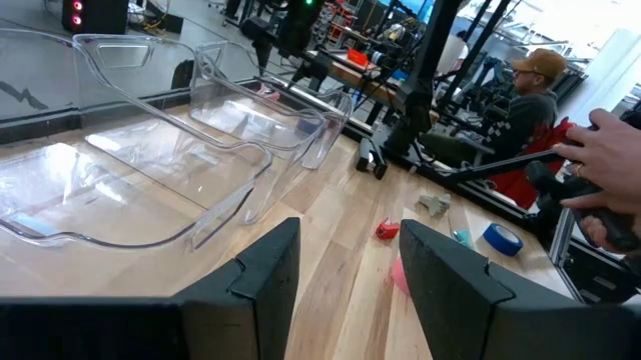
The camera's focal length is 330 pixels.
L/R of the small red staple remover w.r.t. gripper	Right
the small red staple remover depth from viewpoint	0.450 metres
